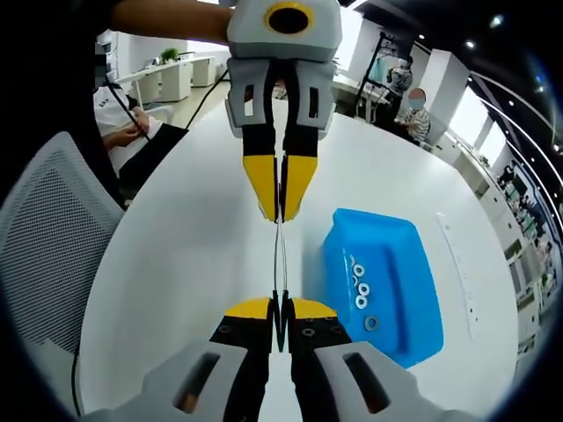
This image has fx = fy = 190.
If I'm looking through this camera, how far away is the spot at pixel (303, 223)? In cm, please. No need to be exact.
24 centimetres
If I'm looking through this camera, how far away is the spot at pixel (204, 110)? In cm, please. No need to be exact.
212 centimetres
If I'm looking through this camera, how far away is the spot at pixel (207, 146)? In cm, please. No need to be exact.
31 centimetres
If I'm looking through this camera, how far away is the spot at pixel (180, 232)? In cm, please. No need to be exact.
19 centimetres
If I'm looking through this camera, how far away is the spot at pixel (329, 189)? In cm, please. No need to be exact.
29 centimetres
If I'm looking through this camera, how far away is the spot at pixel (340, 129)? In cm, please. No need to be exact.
48 centimetres
